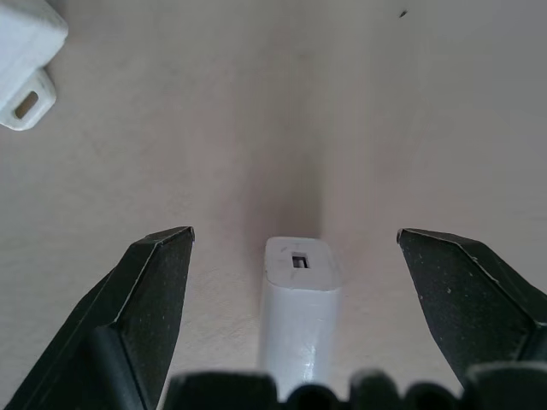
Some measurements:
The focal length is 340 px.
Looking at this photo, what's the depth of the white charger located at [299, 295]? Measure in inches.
3.6 in.
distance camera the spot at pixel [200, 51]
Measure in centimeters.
12.0 cm.
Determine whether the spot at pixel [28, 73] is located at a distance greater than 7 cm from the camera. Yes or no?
Yes.
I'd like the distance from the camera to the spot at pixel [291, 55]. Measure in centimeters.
12.2 cm.
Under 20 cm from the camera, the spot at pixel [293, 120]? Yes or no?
Yes.
